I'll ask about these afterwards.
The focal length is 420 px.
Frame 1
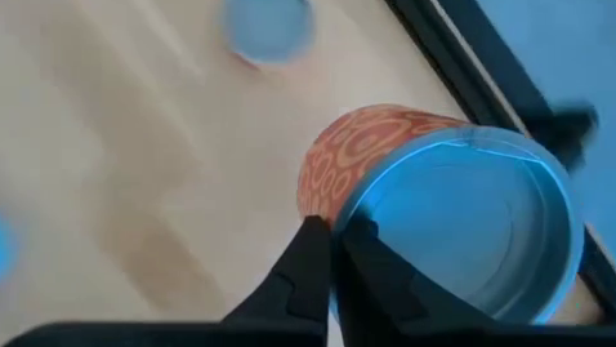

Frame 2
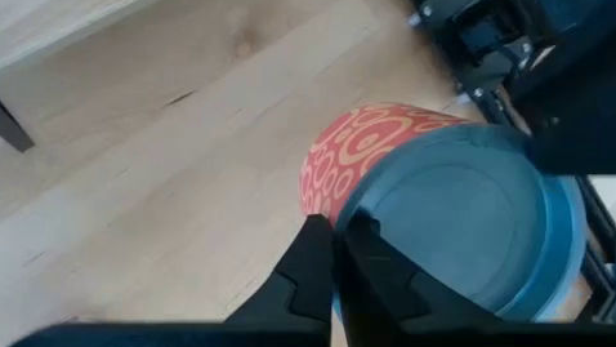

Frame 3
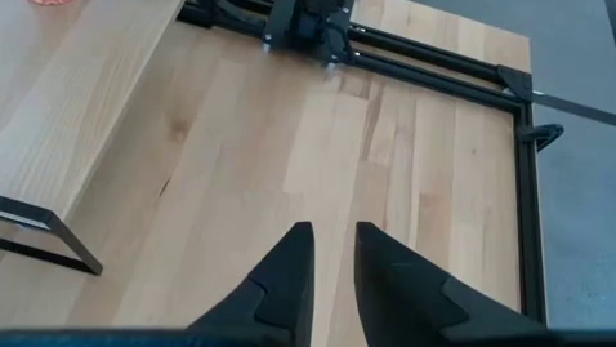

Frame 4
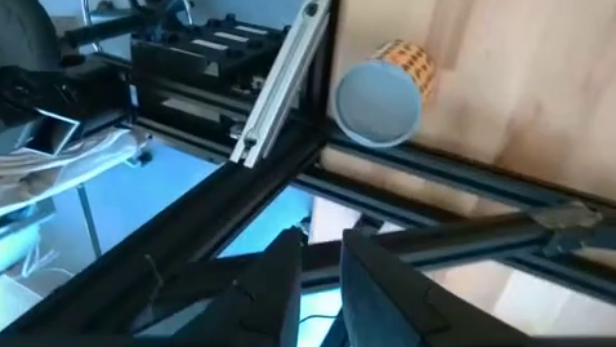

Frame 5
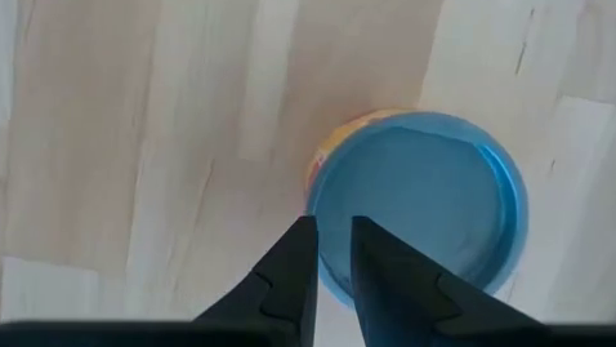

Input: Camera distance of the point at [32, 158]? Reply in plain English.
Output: It's about 0.145 m away.
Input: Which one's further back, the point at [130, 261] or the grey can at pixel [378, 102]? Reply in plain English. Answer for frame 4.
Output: The grey can at pixel [378, 102], by depth.
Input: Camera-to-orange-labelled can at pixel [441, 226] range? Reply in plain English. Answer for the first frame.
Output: Roughly 0.119 m.
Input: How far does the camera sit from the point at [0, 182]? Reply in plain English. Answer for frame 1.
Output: About 0.290 m.
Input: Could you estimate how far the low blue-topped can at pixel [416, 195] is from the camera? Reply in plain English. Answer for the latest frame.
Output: Estimated at 0.127 m.
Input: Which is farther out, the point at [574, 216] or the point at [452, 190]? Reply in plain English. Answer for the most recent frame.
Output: Probably the point at [574, 216].
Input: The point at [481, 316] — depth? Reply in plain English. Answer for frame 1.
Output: The camera is 0.063 m from the point at [481, 316].
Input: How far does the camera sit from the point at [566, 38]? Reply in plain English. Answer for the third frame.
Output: The point at [566, 38] sits about 2.221 m away.
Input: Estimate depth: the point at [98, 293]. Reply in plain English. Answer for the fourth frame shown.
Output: Maybe 0.191 m.
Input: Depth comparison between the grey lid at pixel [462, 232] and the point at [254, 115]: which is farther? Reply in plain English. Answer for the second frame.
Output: The point at [254, 115] is the more distant one.
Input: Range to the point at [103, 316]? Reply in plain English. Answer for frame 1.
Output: 0.304 m or so.
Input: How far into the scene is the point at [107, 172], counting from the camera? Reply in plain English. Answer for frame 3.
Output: Depth: 0.518 m.
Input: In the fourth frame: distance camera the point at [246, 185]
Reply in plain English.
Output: Depth: 0.291 m.
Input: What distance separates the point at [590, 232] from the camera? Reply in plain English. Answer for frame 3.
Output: Estimated at 1.696 m.
